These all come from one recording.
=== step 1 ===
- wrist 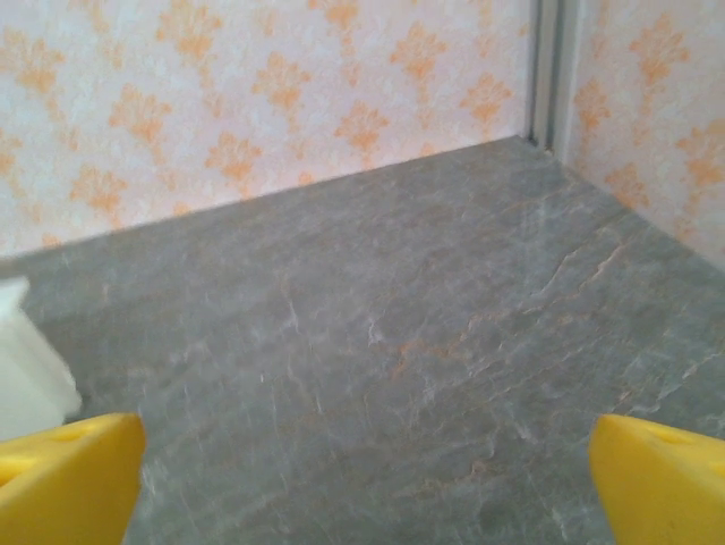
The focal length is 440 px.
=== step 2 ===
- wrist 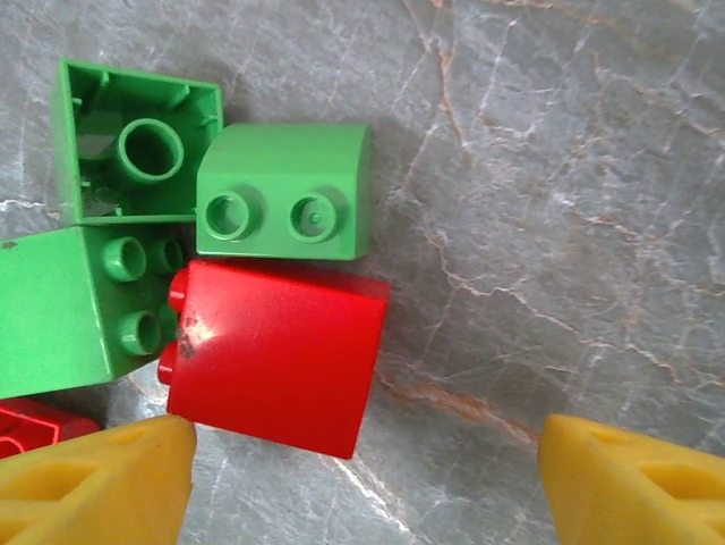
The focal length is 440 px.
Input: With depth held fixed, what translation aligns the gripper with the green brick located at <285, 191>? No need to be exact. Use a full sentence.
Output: To aim the arm at the green brick located at <285, 191>, jog it 2 cm left and 5 cm up.
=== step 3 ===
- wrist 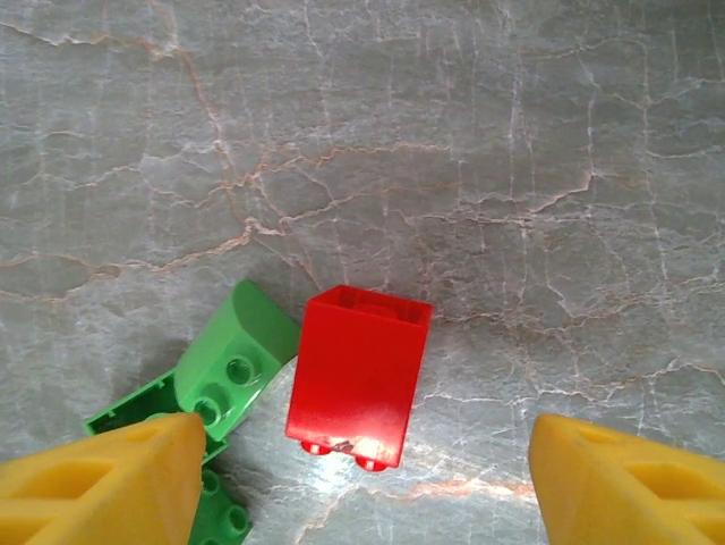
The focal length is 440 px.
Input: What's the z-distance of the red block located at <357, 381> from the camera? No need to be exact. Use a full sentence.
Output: The photo places the red block located at <357, 381> at a depth of 11 cm.
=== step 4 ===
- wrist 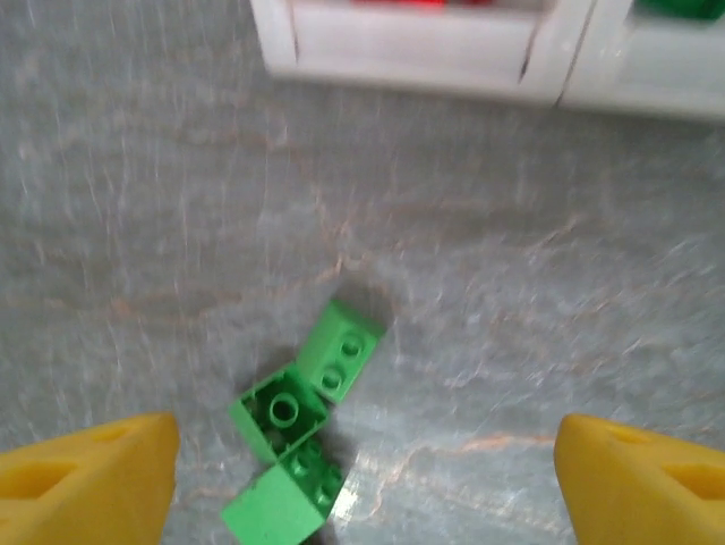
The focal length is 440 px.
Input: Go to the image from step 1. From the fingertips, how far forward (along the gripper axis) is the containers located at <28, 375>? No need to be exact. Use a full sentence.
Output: The forward distance from the fingertips along the approach axis to the containers located at <28, 375> is 12 cm.
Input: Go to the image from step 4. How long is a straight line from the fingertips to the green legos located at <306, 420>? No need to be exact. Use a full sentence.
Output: The Euclidean distance from the gripper fingertips to the green legos located at <306, 420> is 12 cm.
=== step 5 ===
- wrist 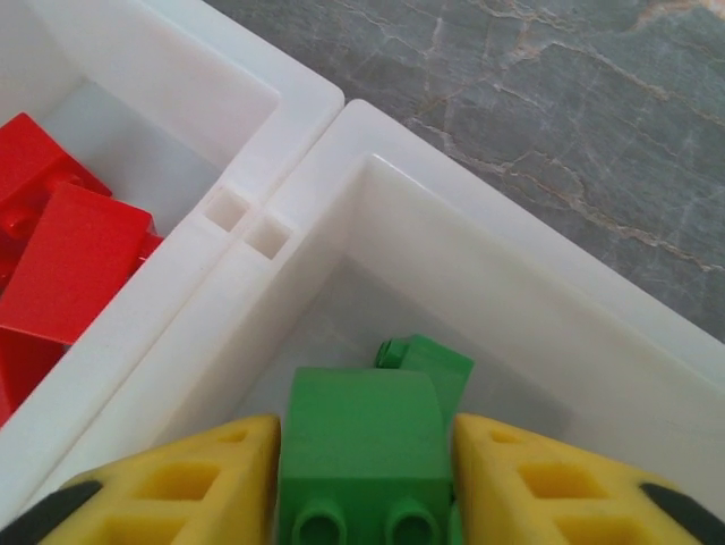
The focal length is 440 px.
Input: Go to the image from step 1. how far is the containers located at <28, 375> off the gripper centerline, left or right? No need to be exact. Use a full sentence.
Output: The side offset from the fingertips to the containers located at <28, 375> works out to 18 cm left.
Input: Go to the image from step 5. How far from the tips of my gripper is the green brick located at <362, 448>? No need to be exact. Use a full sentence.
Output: Measured at the fingertips, my distance to the green brick located at <362, 448> is 2 cm.
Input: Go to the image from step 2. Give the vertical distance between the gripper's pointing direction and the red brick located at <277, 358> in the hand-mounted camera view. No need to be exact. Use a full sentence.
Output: In the gripper's frame, the red brick located at <277, 358>'s up/down displacement from the approach line is 2 cm up.
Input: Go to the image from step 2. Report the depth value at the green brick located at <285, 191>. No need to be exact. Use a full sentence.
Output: The camera sees the green brick located at <285, 191> at a depth of 8 cm.
